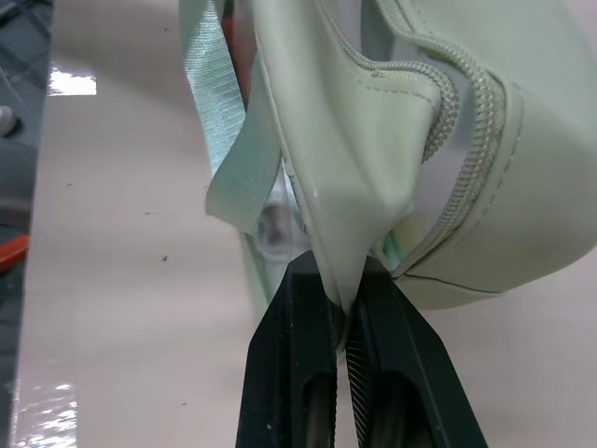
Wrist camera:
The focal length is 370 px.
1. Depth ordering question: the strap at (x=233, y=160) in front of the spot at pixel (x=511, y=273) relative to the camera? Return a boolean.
false
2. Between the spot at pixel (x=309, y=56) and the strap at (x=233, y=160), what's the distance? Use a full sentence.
Measured in 3D, the distance from the spot at pixel (x=309, y=56) to the strap at (x=233, y=160) is 5.0 cm.
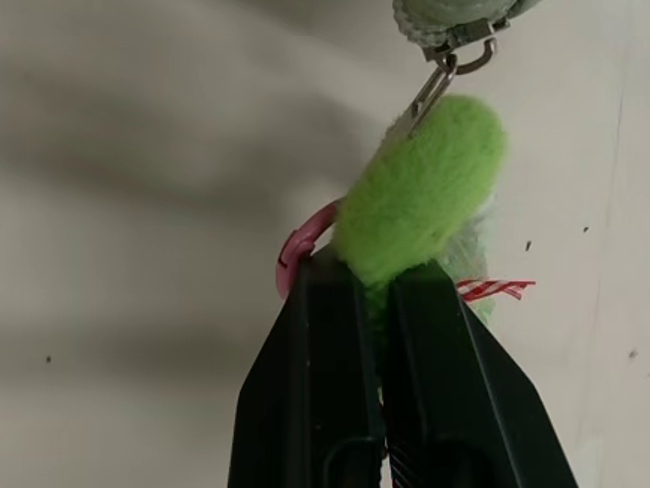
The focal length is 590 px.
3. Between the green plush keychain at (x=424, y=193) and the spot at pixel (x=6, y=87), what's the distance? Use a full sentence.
Measured in 3D, the distance from the green plush keychain at (x=424, y=193) to the spot at pixel (x=6, y=87) is 7.3 cm.
